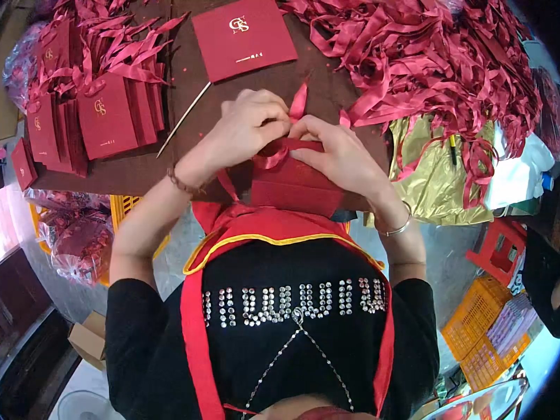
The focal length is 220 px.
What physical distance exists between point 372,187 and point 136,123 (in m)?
0.348

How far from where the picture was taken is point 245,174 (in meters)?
0.341

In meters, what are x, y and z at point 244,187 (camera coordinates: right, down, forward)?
(-0.058, -0.037, 0.348)

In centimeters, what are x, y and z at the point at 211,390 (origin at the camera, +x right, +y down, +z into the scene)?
(-4.7, 13.5, 11.2)

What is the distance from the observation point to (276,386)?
0.417 ft

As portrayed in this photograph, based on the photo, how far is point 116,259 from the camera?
22.9 centimetres

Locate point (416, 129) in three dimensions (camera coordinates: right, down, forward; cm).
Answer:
(25.6, -14.9, 32.1)

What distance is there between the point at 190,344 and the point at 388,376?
17.6cm

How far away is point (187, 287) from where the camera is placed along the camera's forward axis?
176 mm

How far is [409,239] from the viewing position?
27.4cm

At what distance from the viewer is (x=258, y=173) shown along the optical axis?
304mm

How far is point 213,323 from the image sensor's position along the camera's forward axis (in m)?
0.150

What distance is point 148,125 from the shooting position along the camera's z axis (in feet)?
0.926

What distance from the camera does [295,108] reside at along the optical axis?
0.288 m
